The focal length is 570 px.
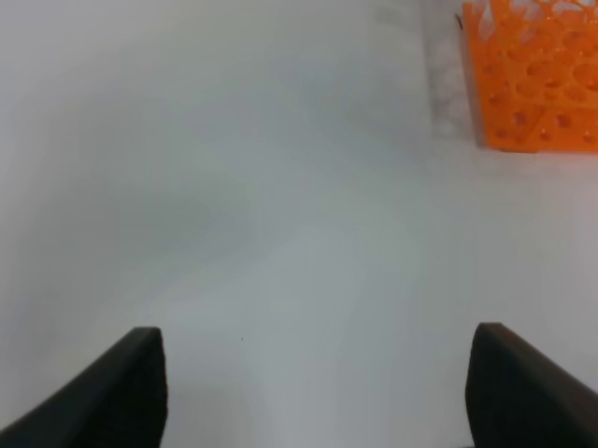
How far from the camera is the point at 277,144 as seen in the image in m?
0.360

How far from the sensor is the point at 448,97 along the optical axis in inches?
15.39

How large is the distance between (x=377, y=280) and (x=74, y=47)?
26.3 centimetres

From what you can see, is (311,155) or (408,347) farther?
(311,155)

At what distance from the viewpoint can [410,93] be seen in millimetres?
390

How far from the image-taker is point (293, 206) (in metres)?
0.335

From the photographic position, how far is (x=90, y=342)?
28.6 cm

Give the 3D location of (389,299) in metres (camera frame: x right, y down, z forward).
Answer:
(0.049, 0.042, 0.308)

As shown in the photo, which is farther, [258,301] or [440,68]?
[440,68]

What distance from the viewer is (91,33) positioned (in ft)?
1.323

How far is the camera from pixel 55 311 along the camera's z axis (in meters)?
0.293

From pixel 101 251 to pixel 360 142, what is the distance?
0.557 feet

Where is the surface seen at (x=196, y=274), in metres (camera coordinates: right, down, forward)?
(-0.055, 0.029, 0.308)

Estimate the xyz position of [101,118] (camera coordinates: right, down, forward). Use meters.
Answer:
(-0.125, -0.065, 0.362)

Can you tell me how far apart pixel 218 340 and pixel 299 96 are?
0.578 ft

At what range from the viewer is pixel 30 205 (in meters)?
0.325

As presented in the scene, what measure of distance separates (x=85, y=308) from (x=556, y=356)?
0.244 m

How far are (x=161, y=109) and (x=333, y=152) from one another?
0.377ft

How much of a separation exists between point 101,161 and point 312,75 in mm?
152

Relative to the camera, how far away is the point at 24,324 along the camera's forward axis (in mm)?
289

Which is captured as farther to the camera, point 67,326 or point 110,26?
point 110,26
